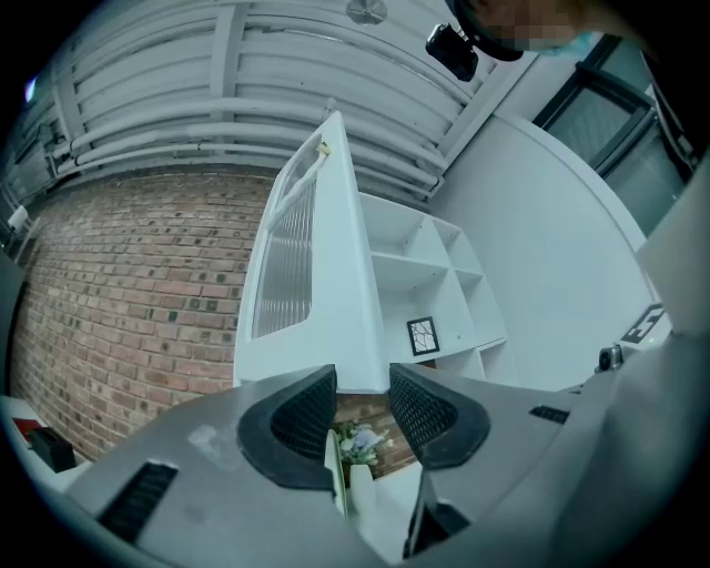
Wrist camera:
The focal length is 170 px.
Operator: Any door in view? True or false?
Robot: true
